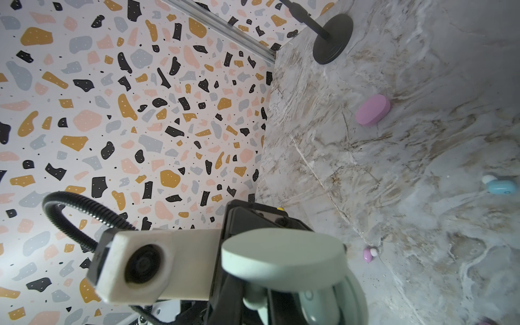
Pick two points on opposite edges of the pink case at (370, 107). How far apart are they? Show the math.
True size: about 4.4 cm
Edge pixels: (365, 101), (380, 119)
Size in the image = sqrt((380 - 365)^2 + (119 - 101)^2) = 23 px
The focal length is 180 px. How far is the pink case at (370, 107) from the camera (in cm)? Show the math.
Distance = focal length * true size / size in the image = 180 * 4.4 / 23 = 34.4 cm
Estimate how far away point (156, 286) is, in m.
0.104
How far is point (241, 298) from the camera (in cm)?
6.8
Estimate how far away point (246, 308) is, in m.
0.109
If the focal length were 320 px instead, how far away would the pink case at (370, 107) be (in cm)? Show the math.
Distance = focal length * true size / size in the image = 320 * 4.4 / 23 = 61.2 cm
